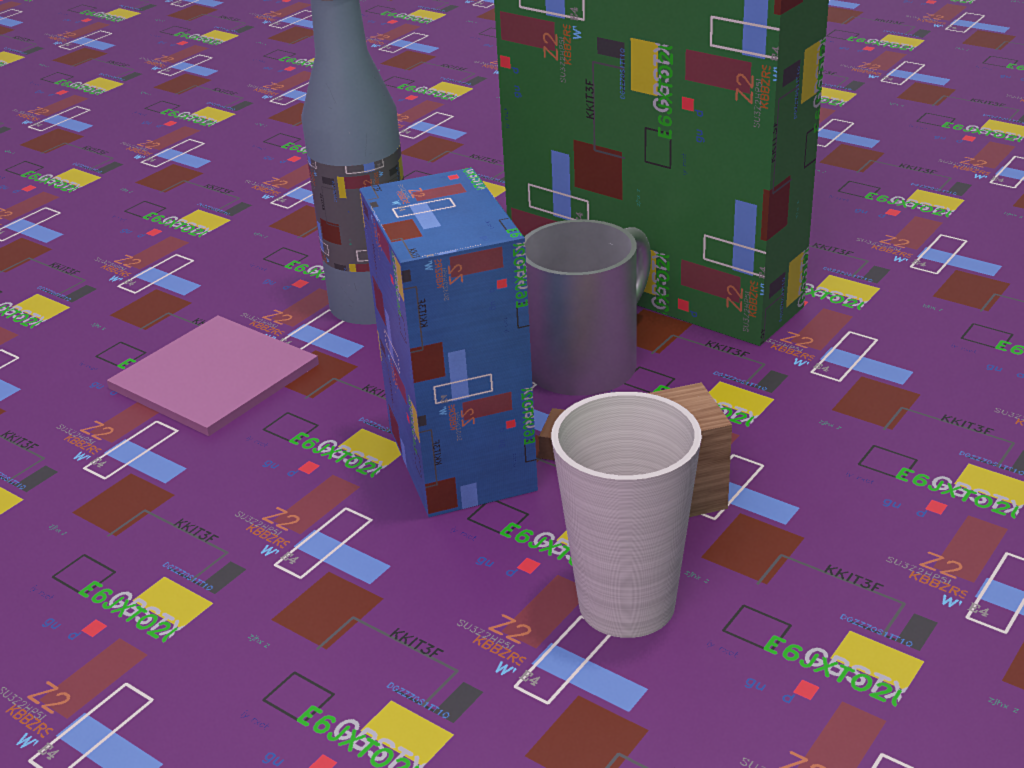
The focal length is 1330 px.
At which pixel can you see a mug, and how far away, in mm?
[584,304], 773 mm

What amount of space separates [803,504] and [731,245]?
0.18 metres

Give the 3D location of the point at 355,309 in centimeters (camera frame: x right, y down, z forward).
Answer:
(-10.4, -5.0, 88.6)

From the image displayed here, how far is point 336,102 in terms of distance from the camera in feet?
2.66

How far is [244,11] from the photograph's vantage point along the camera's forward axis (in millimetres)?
1460

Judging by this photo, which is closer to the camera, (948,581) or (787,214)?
(948,581)

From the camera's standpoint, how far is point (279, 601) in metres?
0.67

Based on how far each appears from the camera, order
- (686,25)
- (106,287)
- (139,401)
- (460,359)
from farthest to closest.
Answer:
(106,287) > (139,401) > (686,25) > (460,359)

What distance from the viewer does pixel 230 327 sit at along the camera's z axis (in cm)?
88.5

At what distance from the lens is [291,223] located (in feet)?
3.36

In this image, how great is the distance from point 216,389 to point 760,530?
345mm

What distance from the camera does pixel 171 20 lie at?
56.96 inches

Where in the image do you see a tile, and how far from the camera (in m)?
[213,374], 0.838 m

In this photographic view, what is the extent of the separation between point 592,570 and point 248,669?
0.559ft

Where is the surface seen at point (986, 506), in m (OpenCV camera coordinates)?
(0.250, 0.065, 0.703)

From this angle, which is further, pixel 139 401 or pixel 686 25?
pixel 139 401

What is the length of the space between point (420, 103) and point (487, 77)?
0.271 ft

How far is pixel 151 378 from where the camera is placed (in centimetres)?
83.8

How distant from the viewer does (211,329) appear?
2.902 ft
